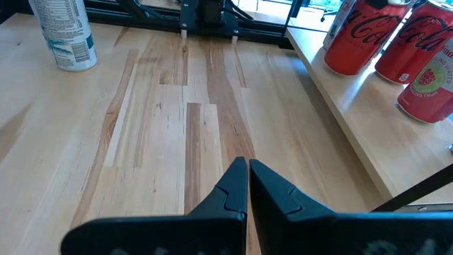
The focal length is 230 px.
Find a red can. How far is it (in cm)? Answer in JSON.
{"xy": [370, 24], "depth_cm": 32.1}
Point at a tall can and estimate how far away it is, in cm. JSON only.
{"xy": [425, 99], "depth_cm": 30.9}
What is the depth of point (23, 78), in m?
0.31
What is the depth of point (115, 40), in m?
0.42
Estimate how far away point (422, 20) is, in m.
0.34
